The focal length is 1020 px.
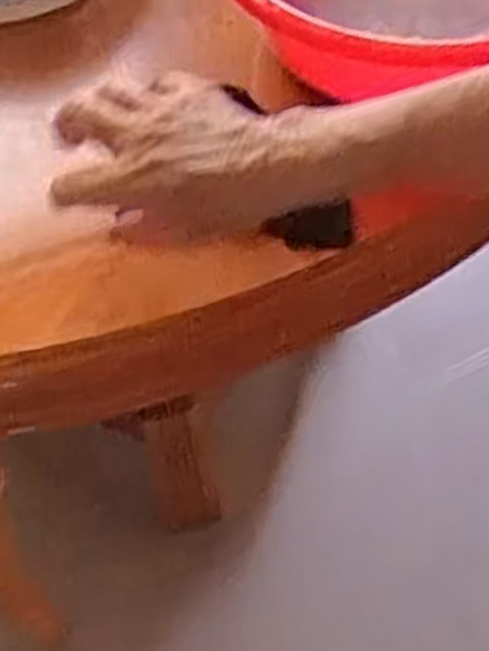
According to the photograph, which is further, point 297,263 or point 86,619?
point 86,619

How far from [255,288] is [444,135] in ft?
0.57

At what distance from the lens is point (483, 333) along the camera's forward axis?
1.48m

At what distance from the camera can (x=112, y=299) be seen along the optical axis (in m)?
0.59

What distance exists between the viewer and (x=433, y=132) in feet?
1.52

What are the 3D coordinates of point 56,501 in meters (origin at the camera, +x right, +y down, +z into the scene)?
(-0.257, 0.239, 1.439)

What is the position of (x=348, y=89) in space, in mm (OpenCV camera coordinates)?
(64, -146, 618)

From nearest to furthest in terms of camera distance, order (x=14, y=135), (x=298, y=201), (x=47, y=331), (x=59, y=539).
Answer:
(x=298, y=201) → (x=47, y=331) → (x=14, y=135) → (x=59, y=539)

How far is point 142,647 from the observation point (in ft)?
4.97

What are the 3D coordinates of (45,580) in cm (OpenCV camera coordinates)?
(-27.1, 34.7, 144.4)

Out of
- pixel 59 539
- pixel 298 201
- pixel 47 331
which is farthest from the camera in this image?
pixel 59 539

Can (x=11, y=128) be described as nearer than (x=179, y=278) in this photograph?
No

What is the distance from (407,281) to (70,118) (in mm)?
256

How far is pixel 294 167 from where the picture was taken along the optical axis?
470mm

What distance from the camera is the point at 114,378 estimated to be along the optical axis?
608mm

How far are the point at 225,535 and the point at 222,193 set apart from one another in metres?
1.11

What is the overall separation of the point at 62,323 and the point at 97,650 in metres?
1.01

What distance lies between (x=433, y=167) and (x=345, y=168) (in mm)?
43

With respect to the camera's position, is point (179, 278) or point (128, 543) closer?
point (179, 278)

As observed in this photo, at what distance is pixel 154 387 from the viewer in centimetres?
62.4

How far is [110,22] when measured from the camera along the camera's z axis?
2.507ft

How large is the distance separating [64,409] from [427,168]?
0.27m

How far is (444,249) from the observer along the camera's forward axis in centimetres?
66.5
